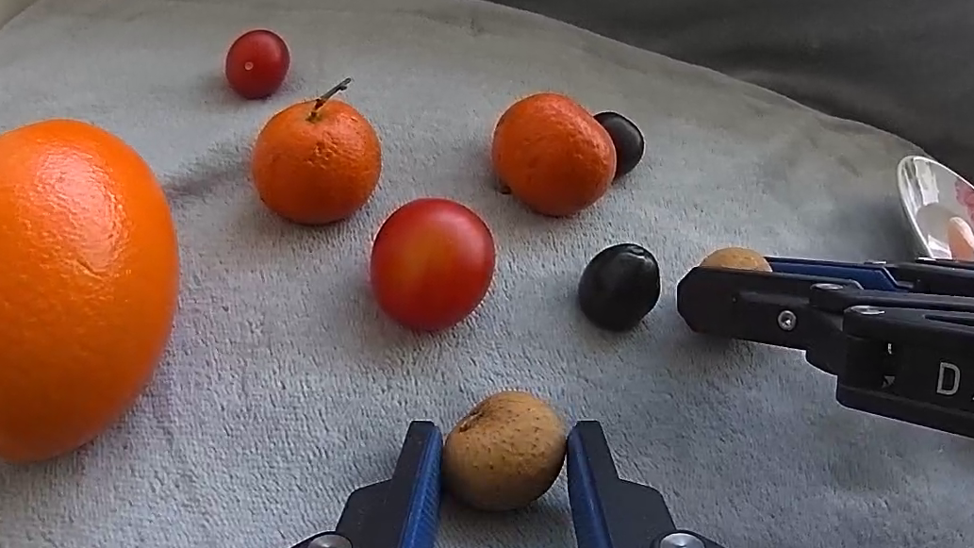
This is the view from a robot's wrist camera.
<question>Cutting a strip off one side of this photo to lose the large orange at (37, 307) but keep the small red tomato at (435, 252), which side should I cut, right or left?</question>
<answer>Left.</answer>
<question>Which of the two gets the larger horizontal pixel coordinate, the large orange at (37, 307) or the small red tomato at (435, 252)?</question>
<answer>The small red tomato.</answer>
<question>With a depth crop keeping only points farther than some threshold, which of the small red tomato at (435, 252) or the large orange at (37, 307) could be kept while the other is removed?</question>
<answer>The small red tomato.</answer>
<question>Imagine walking toward the camera from a point far beyond both objects along its line of sight. Which would you reach second, the small red tomato at (435, 252) or the large orange at (37, 307)?</question>
<answer>The large orange.</answer>
